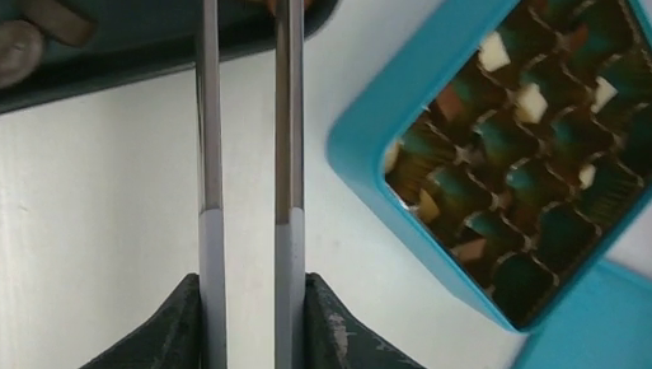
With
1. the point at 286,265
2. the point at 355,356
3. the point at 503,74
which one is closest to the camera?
the point at 355,356

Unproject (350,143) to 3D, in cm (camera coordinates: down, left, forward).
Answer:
(-2.3, -1.2, 31.1)

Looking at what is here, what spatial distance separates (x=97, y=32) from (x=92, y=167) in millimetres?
68

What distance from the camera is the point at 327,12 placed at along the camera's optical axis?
28.9cm

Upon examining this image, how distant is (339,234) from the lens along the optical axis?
353 mm

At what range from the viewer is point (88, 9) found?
0.845ft

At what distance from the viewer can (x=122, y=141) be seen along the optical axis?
280 mm

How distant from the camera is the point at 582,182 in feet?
1.242

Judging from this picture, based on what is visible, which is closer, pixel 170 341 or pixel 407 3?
pixel 170 341

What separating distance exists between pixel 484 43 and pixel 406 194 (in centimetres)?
9.2

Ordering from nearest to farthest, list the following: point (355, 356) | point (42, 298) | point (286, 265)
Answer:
point (355, 356)
point (286, 265)
point (42, 298)

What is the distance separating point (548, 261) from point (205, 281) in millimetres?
309

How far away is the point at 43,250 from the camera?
27.5cm

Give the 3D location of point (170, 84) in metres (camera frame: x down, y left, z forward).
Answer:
(-0.052, 0.082, 0.285)

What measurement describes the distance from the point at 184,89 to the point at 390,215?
0.135 metres

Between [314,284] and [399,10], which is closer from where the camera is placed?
[314,284]

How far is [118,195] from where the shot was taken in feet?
0.937

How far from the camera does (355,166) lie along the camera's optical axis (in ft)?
1.003

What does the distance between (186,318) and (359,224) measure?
0.258 metres

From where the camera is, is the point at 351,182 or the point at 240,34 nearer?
the point at 240,34

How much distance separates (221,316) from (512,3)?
241mm

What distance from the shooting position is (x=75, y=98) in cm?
26.5

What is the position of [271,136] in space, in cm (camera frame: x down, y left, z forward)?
(-2.7, 3.3, 31.7)
